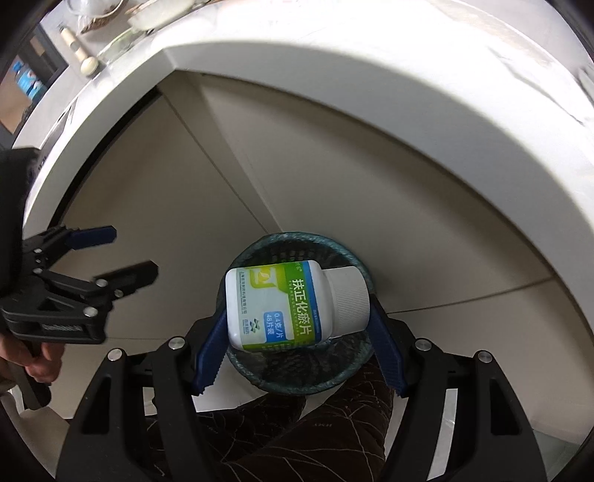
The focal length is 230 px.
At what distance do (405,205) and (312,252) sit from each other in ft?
0.914

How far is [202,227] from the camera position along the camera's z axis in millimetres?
447

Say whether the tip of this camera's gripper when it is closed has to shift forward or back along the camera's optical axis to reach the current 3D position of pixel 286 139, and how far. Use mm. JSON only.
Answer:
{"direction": "forward", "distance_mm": 90}

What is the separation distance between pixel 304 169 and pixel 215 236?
331 millimetres

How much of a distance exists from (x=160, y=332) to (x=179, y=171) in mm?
469

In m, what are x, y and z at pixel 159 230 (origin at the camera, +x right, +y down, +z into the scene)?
(-0.255, -0.022, 0.353)

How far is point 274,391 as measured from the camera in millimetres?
315

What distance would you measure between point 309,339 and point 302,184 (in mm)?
235

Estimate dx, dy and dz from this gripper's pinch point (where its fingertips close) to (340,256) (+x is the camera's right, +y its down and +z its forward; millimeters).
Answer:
(65, -12, 260)

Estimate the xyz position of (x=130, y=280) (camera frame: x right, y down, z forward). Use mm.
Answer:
(-110, 25, 115)

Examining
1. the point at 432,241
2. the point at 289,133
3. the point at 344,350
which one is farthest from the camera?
the point at 344,350

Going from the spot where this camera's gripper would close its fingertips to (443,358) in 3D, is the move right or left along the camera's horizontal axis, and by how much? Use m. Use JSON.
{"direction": "right", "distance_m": 0.048}

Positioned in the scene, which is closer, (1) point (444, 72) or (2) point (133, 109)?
(1) point (444, 72)

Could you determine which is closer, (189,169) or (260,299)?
(260,299)

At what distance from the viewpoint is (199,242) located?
469 millimetres

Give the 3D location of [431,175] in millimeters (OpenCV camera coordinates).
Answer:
(80, -42, 123)

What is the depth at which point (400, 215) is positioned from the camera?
0.189 meters

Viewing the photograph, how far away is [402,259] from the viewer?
0.256 meters

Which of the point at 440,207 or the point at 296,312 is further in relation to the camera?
the point at 440,207

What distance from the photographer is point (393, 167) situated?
0.144 m

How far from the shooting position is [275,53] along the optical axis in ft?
0.314

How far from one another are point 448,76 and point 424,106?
0.020 metres

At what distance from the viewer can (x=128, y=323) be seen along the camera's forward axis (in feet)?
1.307

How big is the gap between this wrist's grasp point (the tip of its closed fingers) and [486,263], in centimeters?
14.6

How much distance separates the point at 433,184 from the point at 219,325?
14.5 cm

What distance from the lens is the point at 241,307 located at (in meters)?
0.094

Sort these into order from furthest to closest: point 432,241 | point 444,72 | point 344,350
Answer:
1. point 344,350
2. point 432,241
3. point 444,72
